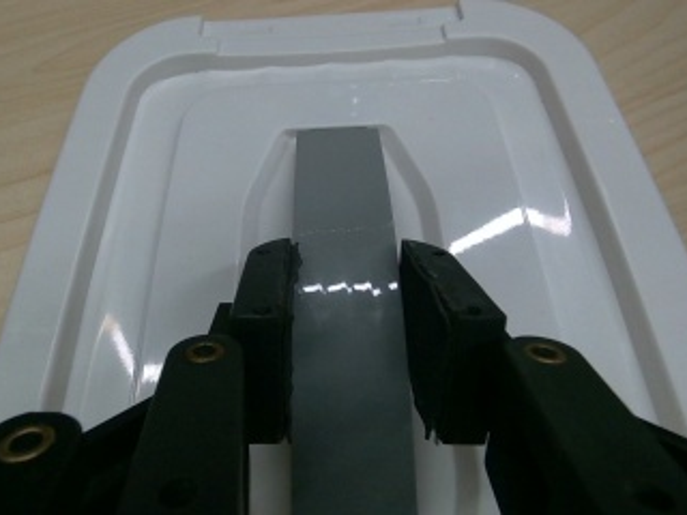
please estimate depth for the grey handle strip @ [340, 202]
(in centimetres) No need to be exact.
The camera is 11 cm from the grey handle strip @ [340, 202].
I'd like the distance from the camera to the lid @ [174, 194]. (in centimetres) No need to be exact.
The camera is 12 cm from the lid @ [174, 194].
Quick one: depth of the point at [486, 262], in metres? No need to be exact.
The point at [486, 262] sits about 0.14 m away.
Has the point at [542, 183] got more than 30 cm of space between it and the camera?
Nope
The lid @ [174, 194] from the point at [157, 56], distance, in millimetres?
Straight line: 75 mm.
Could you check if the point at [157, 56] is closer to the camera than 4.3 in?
Nope
